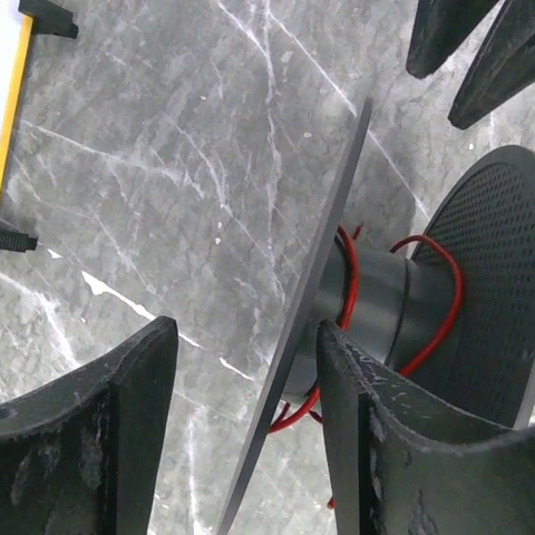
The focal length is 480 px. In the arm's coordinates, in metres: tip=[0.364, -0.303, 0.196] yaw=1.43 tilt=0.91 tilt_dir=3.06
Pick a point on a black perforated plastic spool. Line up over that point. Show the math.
Black perforated plastic spool: pixel (511, 201)
Spot straight below the gripper: (276, 301)
Offset right in the picture ≈ 0.098 m
Offset up in the picture ≈ 0.045 m
Picture right, in the arm's axes = (cos(yaw), sin(yaw)) = (cos(1.43), sin(1.43)) = (0.140, 0.990)
Picture up, in the arm's axes = (-sin(yaw), cos(yaw)) = (-0.990, 0.140)
Move = offset right × picture right + offset up × picture up = 0.098 × (0.140, 0.990) + 0.045 × (-0.990, 0.140) = (-0.031, 0.103) m
New position = tip + move = (0.364, -0.303) + (-0.031, 0.103) = (0.333, -0.200) m
Distance to move = √((-0.031)² + 0.103²) = 0.108 m
Lined up before the move (within 0.02 m)? 0.108 ≥ 0.02, so no
